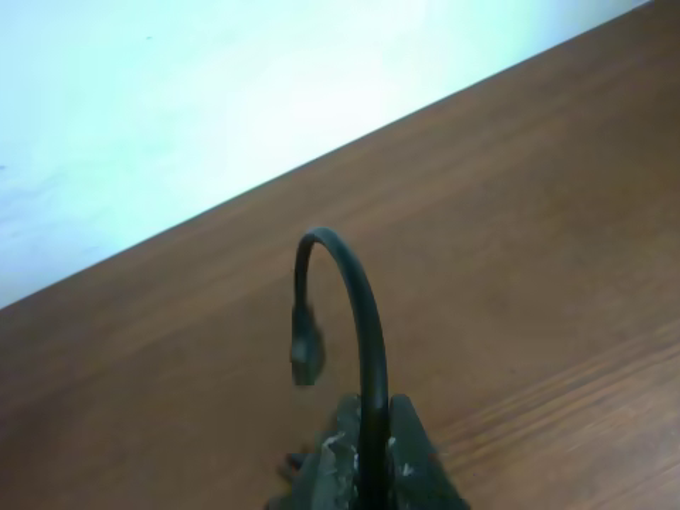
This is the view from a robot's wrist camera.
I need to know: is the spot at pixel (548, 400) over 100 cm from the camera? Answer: No
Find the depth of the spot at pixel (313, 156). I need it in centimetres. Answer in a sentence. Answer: From the lens, the spot at pixel (313, 156) is about 62.8 cm away.
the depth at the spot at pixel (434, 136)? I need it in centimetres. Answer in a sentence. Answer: The spot at pixel (434, 136) appears at a camera distance of 60.1 cm.
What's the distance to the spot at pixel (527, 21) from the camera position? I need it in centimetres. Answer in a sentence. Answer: Along the camera's viewing axis, the spot at pixel (527, 21) is 58.3 cm out.
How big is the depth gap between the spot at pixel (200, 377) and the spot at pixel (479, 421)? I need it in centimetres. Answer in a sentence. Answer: The depth of the spot at pixel (200, 377) minus the depth of the spot at pixel (479, 421) comes out to 9.8 cm.
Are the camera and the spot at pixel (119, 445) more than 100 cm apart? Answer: No
